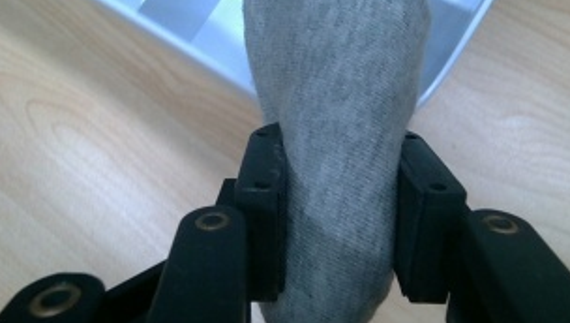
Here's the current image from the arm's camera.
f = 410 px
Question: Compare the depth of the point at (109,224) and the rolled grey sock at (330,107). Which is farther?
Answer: The point at (109,224) is more distant.

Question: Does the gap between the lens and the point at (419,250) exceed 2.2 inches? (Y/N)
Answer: Y

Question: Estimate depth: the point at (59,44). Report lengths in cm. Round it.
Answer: Somewhere near 24 centimetres.

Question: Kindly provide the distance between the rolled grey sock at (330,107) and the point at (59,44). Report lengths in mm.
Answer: About 222 millimetres apart.

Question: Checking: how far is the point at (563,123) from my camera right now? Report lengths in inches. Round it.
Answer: It's about 8 inches away.

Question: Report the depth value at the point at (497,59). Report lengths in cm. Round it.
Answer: Estimated at 21 centimetres.

